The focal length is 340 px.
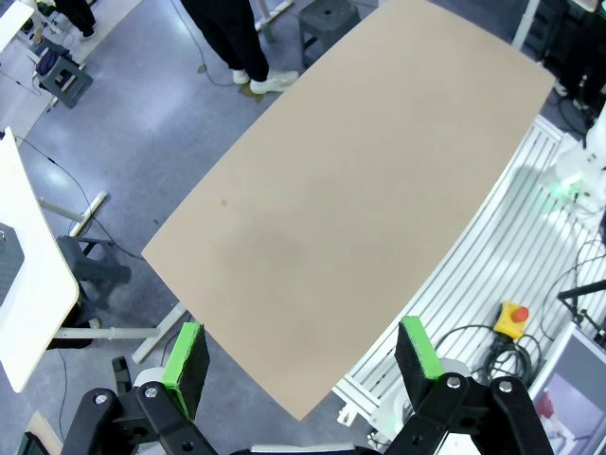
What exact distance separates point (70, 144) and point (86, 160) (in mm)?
333

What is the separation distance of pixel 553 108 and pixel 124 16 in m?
3.774

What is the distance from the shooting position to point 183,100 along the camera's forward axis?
83.80 inches

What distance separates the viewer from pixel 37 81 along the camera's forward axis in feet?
7.882

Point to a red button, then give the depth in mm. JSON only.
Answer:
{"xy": [519, 314], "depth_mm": 699}

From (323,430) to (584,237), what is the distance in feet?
4.618

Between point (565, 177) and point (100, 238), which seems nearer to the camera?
point (565, 177)

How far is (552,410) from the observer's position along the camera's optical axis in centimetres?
64.3

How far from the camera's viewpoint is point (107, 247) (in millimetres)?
1933

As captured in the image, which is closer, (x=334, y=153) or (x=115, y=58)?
(x=334, y=153)

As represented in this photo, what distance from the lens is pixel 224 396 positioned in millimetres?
1625

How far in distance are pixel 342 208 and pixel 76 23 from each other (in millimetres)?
3380

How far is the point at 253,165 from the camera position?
2.865 ft

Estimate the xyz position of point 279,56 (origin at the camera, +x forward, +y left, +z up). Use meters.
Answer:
(2.060, 0.142, 1.166)

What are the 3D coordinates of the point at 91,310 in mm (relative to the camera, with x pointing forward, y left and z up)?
(1884, 1345, -492)

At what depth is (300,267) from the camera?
2.575 ft

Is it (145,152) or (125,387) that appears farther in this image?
(145,152)

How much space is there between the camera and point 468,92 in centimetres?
81.2
